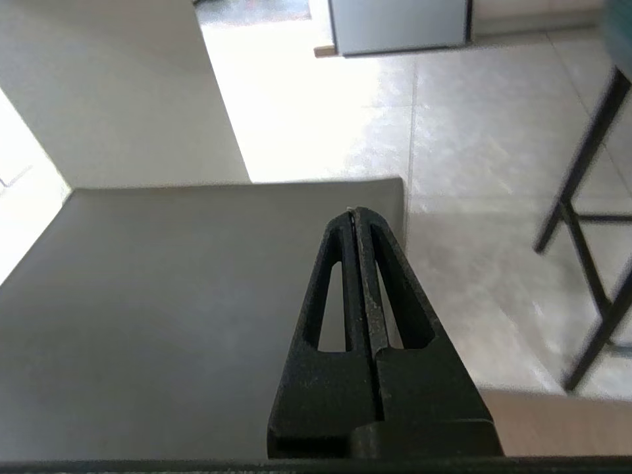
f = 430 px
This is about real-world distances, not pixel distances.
Going straight from the spot at (128, 235) to the spot at (44, 155) covers 33.4 cm.
Going straight from the spot at (384, 139) to the spot at (71, 95) covers 108.9 cm.
Going straight from the spot at (187, 142) to the spot at (114, 155) covers 24.9 cm.
The distance from the camera to the spot at (128, 235) comes out to 42.6 cm.
